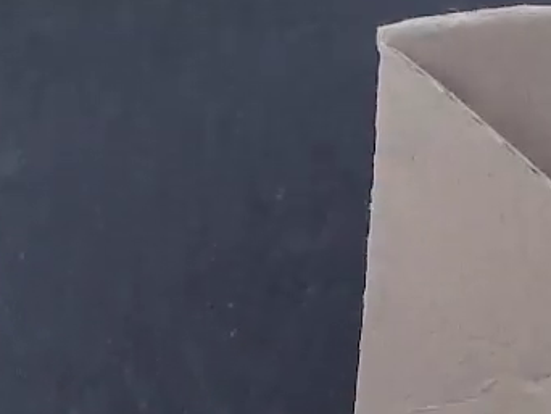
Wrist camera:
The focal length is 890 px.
camera to the point at 371,377 distance pls
It's 30.1 centimetres away.
Tell me the distance from the viewpoint to the point at 111,91.
About 33.9 centimetres from the camera.
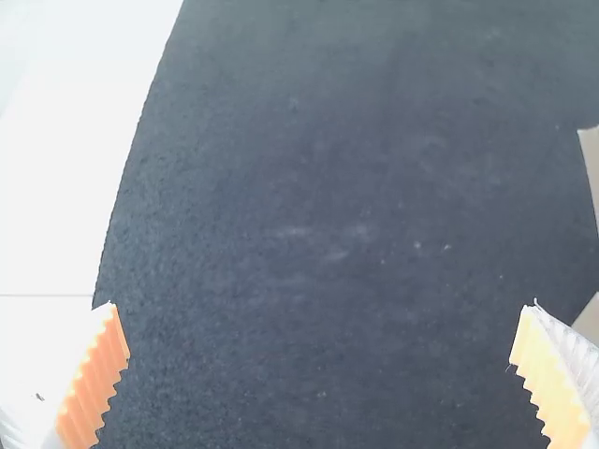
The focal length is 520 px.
camera to the point at 434,151 distance pls
It's 51.1 centimetres away.
Tell me the distance from the viewpoint to the point at 80,264.
About 45.2 centimetres from the camera.
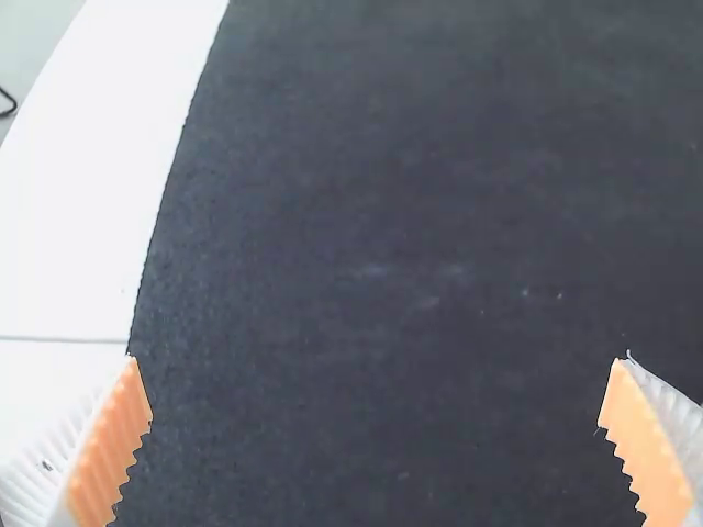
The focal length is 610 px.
camera to the point at 410,33 distance pls
It's 59.5 centimetres away.
Tell me the distance from the viewpoint to the point at 381,313.
About 41.5 centimetres from the camera.
